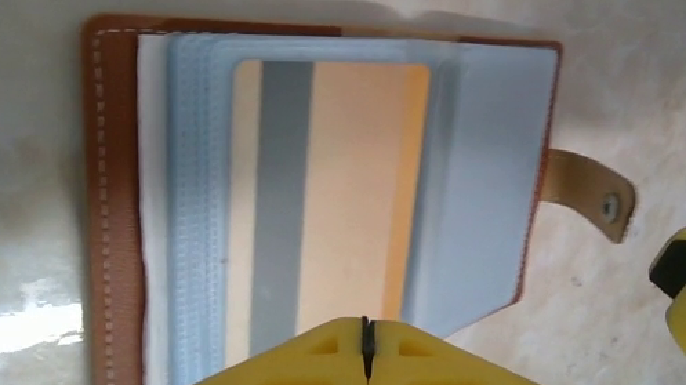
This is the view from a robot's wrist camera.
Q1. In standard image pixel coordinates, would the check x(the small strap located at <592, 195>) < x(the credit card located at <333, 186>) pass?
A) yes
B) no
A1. B) no

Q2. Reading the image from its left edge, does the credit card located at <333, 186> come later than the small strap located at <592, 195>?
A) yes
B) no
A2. B) no

